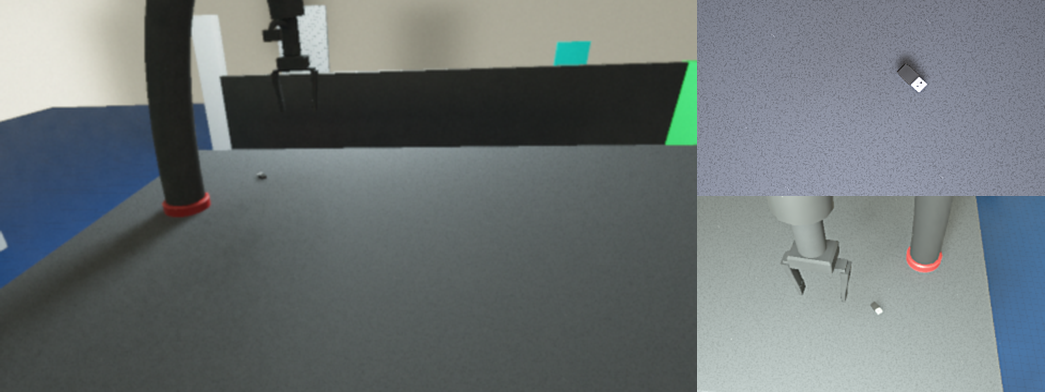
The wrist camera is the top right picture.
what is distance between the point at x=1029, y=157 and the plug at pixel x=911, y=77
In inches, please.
6.1 inches
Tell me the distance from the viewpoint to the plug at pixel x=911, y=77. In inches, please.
11.7 inches
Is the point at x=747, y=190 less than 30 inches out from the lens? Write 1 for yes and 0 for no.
1
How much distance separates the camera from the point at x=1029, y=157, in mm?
331 millimetres
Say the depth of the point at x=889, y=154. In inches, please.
12.4 inches
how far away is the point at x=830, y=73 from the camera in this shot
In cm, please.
29.5 centimetres
